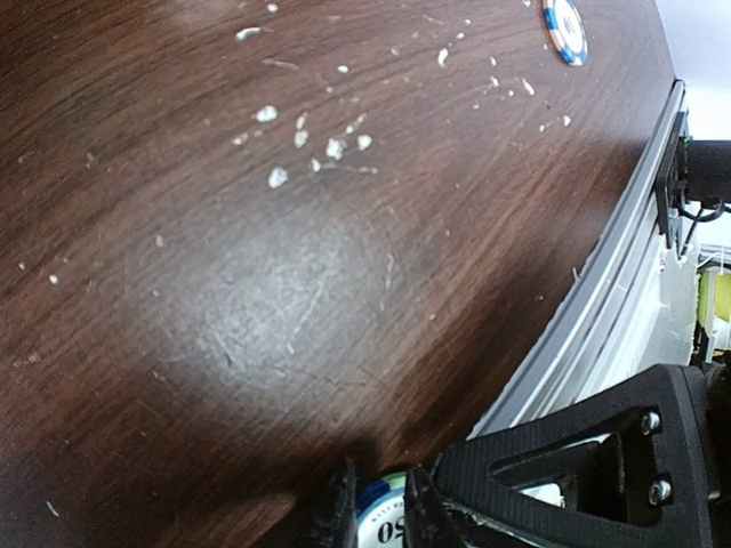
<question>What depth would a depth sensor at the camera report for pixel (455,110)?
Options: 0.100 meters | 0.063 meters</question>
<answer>0.100 meters</answer>
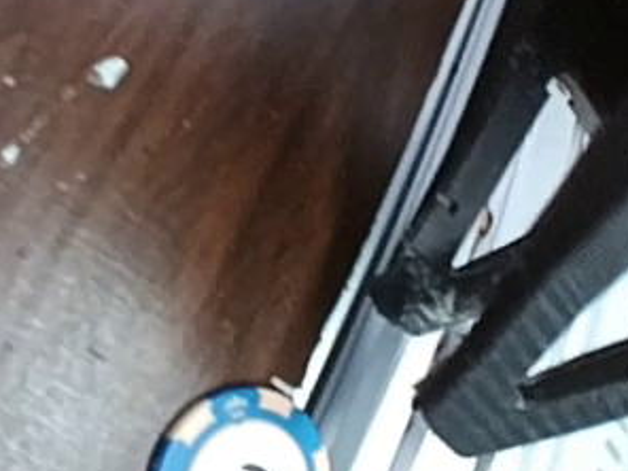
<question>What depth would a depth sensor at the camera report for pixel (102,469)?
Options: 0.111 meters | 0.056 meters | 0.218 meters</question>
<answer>0.111 meters</answer>
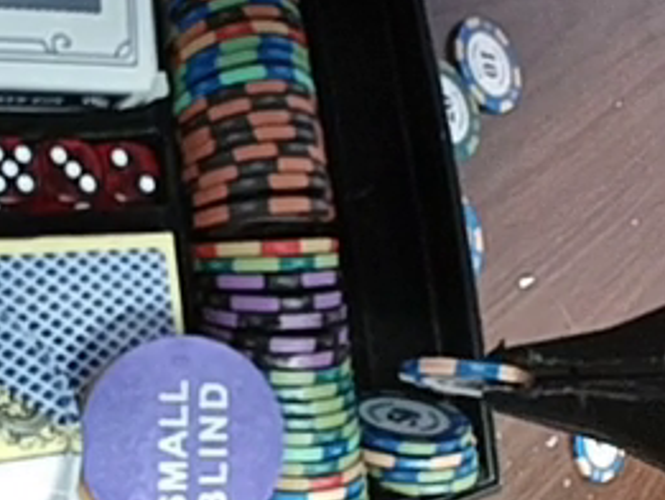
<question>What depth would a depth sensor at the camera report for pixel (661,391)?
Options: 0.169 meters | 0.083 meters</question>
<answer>0.169 meters</answer>
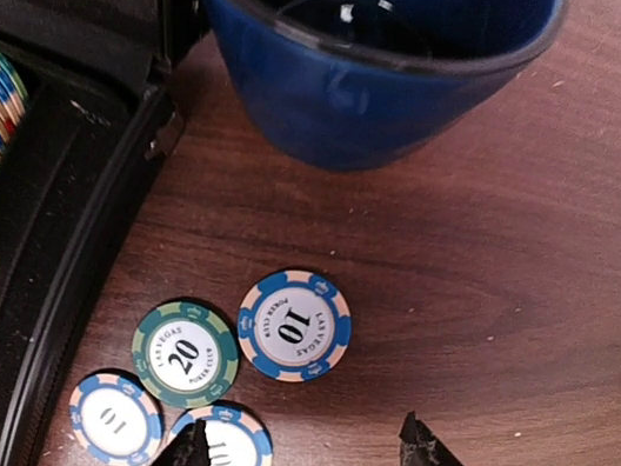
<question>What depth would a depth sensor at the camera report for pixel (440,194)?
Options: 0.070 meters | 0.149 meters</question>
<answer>0.149 meters</answer>
